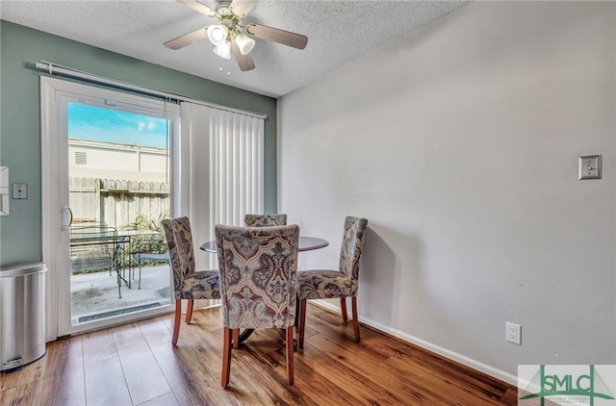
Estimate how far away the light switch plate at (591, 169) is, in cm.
142.6
